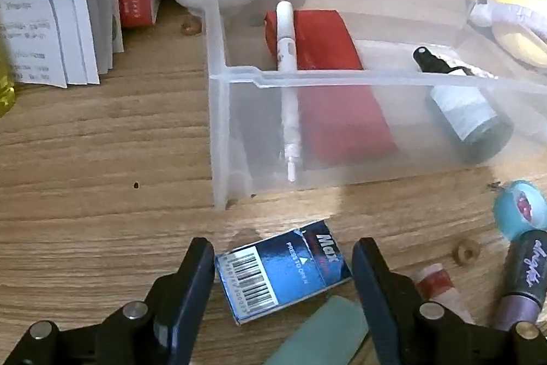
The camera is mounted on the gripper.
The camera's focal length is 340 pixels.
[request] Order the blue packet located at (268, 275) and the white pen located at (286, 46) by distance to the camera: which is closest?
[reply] The blue packet
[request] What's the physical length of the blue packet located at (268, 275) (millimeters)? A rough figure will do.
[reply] 45 mm
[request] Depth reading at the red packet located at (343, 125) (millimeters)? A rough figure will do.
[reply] 131 mm
